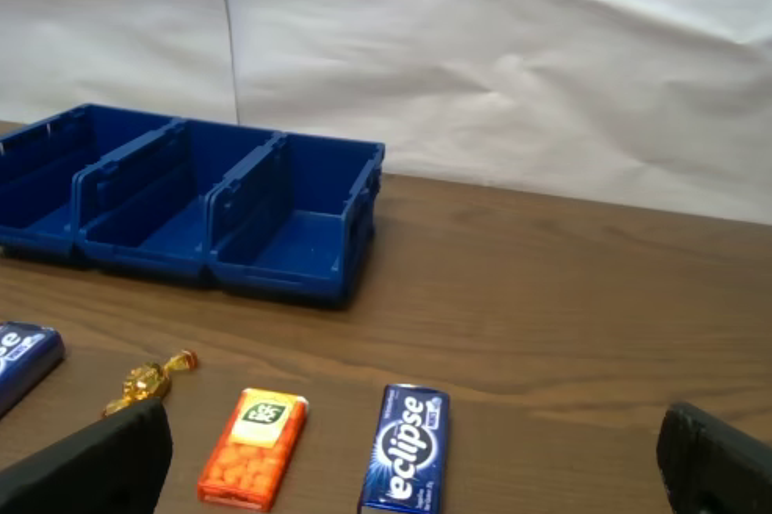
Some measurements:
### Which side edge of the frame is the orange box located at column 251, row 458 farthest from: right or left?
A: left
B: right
B: right

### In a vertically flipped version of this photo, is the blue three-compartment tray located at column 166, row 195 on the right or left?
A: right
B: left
B: left

